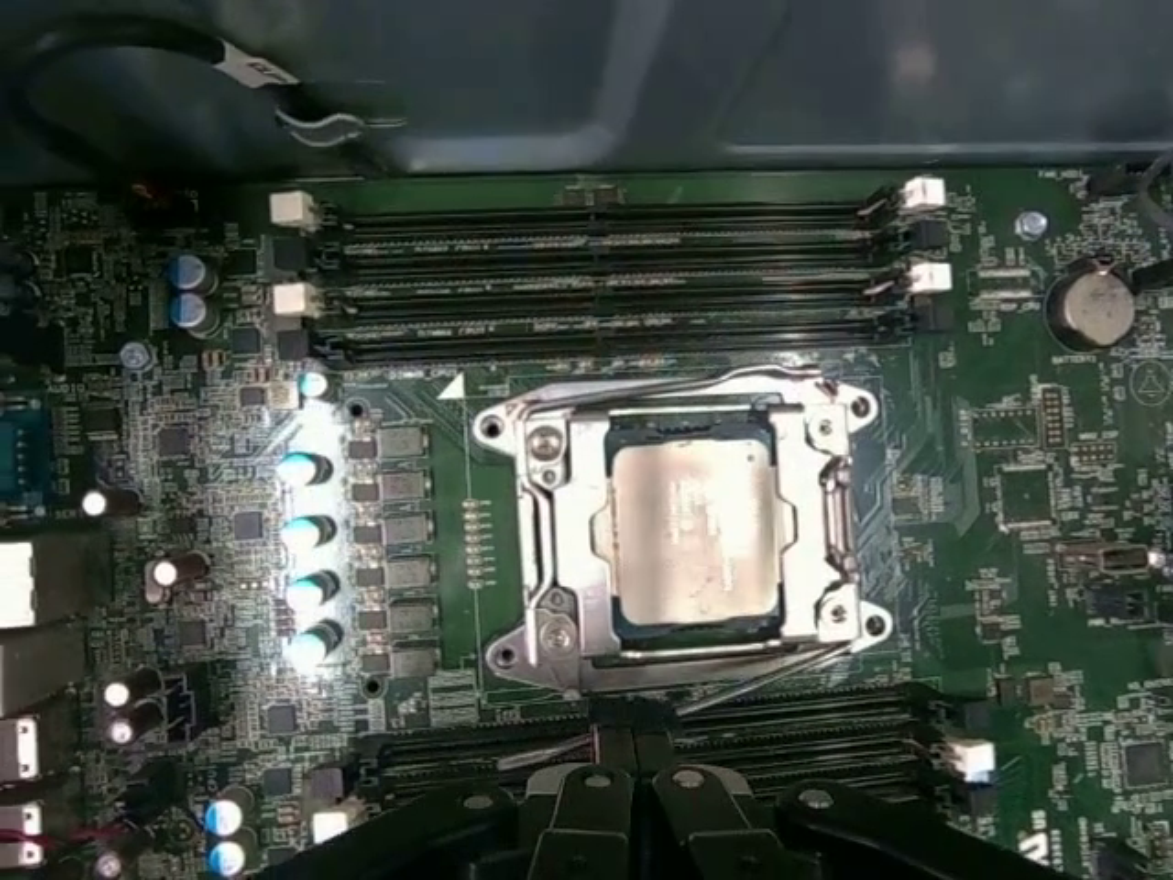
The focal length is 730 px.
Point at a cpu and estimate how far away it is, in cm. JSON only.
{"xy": [695, 532], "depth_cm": 17.6}
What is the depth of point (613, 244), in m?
0.182
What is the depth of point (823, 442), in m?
0.183
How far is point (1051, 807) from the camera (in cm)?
19.2
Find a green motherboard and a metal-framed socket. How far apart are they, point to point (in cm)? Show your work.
Green motherboard: at (1063, 532), depth ≈ 19.5 cm
Metal-framed socket: at (534, 552), depth ≈ 17.6 cm
Offset across the image ≈ 14.2 cm
Depth offset = 19.5 − 17.6 = 1.9 cm
Total distance = √(offset across the image² + depth offset²) = √(14.2² + 1.9²) = 14.3 cm
